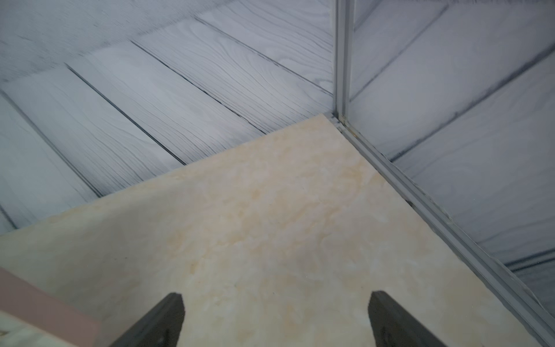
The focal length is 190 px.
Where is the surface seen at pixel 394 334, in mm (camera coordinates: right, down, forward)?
(46, 53, 74)

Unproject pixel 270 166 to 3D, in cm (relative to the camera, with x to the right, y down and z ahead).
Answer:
(-0.8, -3.5, 40.7)

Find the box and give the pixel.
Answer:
(45,309)

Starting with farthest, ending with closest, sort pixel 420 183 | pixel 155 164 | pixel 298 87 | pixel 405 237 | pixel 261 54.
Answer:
pixel 155 164 > pixel 298 87 > pixel 261 54 > pixel 420 183 > pixel 405 237

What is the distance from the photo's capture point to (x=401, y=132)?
0.352 meters

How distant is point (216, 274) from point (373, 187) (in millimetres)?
282

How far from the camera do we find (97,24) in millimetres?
309

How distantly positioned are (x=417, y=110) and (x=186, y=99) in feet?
1.380

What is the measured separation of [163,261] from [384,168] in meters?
0.416

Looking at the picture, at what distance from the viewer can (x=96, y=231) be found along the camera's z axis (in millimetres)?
403

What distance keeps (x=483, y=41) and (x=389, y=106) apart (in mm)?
152

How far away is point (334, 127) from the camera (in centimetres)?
44.1

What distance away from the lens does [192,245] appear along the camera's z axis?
330 mm

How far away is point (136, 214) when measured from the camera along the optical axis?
0.408 m

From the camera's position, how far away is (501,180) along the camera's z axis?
23.0 centimetres

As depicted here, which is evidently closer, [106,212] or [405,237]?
[405,237]

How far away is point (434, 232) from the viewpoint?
261mm
